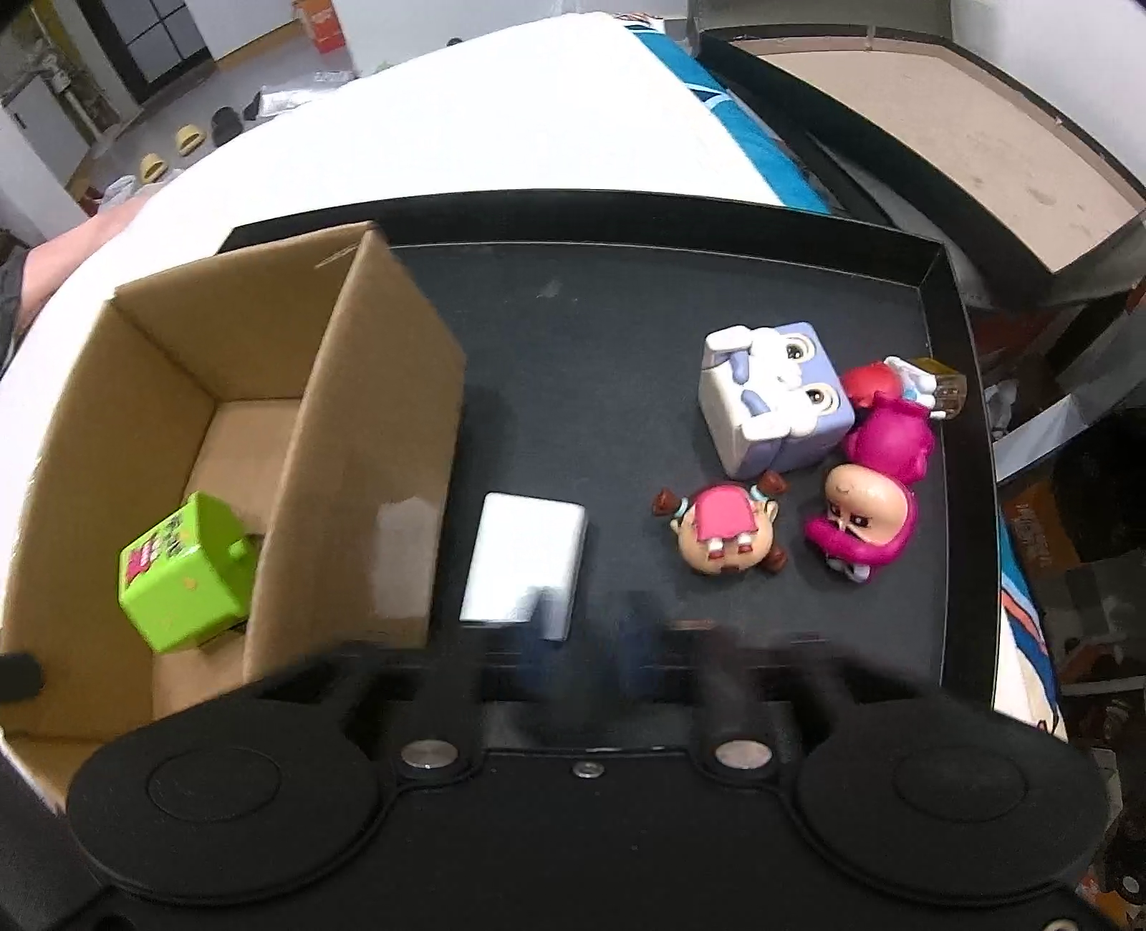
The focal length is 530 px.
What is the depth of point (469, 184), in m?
0.286
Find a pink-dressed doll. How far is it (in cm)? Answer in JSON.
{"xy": [727, 529], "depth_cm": 15.6}
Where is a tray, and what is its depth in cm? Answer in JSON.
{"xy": [960, 501], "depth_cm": 17.9}
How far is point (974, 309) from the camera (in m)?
0.257
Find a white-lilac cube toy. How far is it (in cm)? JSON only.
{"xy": [774, 394], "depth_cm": 17.2}
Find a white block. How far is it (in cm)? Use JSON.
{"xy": [526, 565], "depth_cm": 18.0}
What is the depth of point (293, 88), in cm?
108.0
